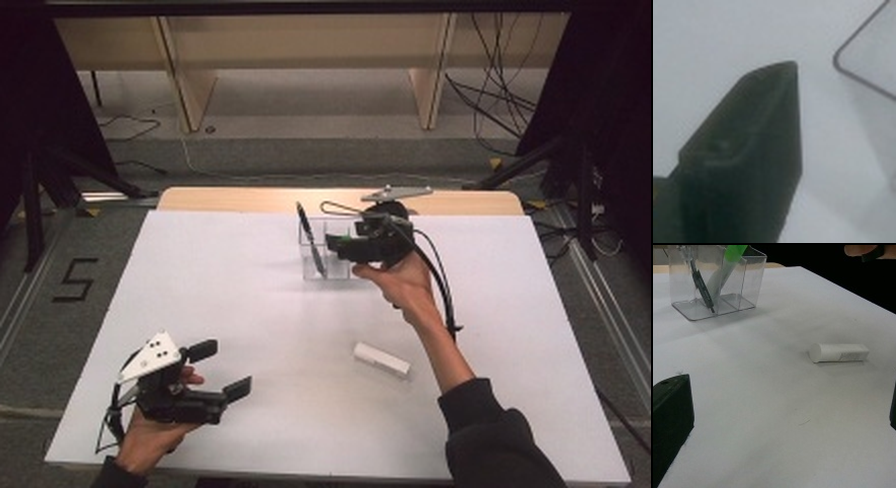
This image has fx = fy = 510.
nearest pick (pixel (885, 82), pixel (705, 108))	pixel (885, 82)
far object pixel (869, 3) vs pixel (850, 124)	pixel (869, 3)
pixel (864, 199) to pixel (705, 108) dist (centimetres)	12.6
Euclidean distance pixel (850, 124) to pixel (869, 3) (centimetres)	9.9
